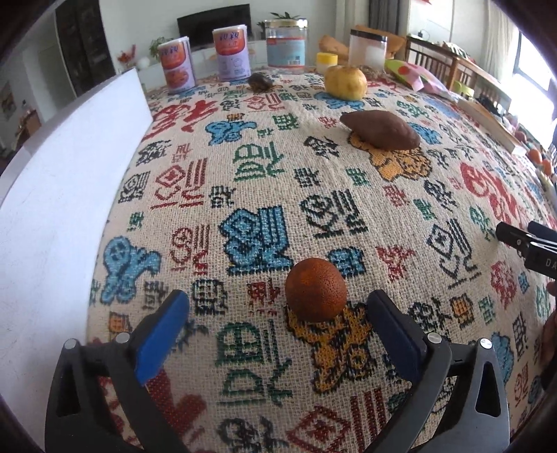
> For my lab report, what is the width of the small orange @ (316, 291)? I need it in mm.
About 28 mm
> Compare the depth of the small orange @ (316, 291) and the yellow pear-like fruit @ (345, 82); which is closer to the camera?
The small orange
